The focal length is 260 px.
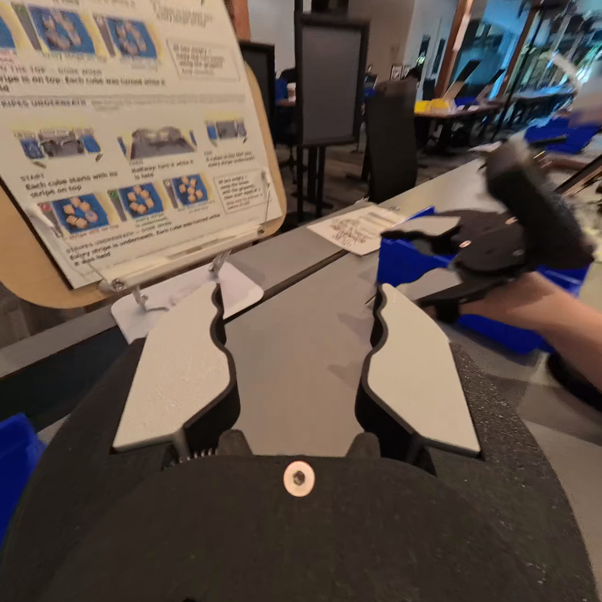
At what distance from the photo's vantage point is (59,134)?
23.6 cm

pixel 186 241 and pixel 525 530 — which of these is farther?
pixel 186 241

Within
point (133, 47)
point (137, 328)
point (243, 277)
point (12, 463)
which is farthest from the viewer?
point (243, 277)

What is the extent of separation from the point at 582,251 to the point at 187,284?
52.4cm

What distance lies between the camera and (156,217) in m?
0.30

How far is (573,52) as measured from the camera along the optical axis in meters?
4.36

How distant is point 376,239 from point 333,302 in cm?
27.8

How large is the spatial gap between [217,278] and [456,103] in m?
5.39

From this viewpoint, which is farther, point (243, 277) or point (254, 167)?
point (243, 277)

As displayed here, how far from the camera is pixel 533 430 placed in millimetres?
306

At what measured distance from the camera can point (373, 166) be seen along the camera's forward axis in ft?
3.70

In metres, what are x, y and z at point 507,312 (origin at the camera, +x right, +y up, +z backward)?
(0.210, -0.011, -0.262)

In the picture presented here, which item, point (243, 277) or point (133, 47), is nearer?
point (133, 47)

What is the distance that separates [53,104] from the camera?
9.07 inches

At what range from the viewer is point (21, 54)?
214 mm

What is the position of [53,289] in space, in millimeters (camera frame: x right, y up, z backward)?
(-244, 12, -254)

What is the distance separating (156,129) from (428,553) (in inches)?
14.99

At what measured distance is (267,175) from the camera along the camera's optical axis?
0.38m

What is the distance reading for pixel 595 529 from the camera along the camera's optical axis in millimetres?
239

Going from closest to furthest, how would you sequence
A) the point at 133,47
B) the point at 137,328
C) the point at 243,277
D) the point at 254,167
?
1. the point at 133,47
2. the point at 254,167
3. the point at 137,328
4. the point at 243,277

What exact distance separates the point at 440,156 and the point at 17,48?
5.65 m

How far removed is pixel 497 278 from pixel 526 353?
0.811 feet

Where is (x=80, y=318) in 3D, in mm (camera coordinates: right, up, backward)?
(-364, -28, -425)
